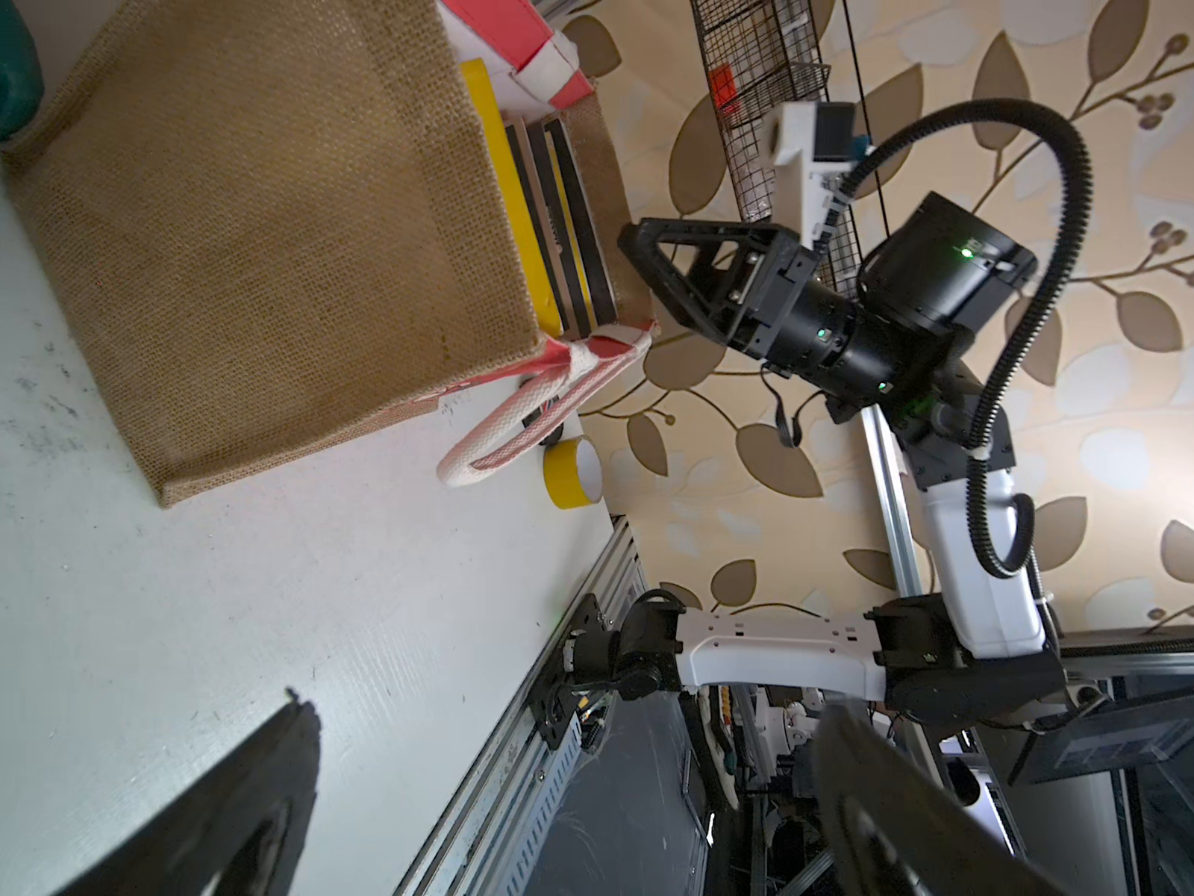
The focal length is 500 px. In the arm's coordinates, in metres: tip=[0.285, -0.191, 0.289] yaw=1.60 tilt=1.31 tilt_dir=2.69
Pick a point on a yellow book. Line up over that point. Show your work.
Yellow book: pixel (542, 275)
Spot straight below the gripper: (4, 758)
Offset right in the image ≈ 0.104 m
Offset up in the image ≈ 0.273 m
Image right, in the arm's axes = (cos(yaw), sin(yaw)) = (cos(1.60), sin(1.60)) = (-0.029, 1.000)
Image up, in the arm's axes = (-sin(yaw), cos(yaw)) = (-1.000, -0.029)
Move = offset right · image right + offset up · image up = 0.104 · (-0.029, 1.000) + 0.273 · (-1.000, -0.029) = (-0.276, 0.096) m
Goal = tip + move = (0.285, -0.191) + (-0.276, 0.096) = (0.009, -0.095) m
Length of the move = √((-0.276)² + 0.096²) = 0.292 m
Already lined up (within 0.02 m)? 0.292 ≥ 0.02, so no
